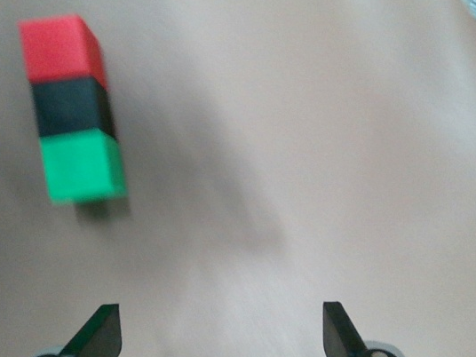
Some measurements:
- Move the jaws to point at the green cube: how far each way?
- 7.7 cm left and 6.9 cm up
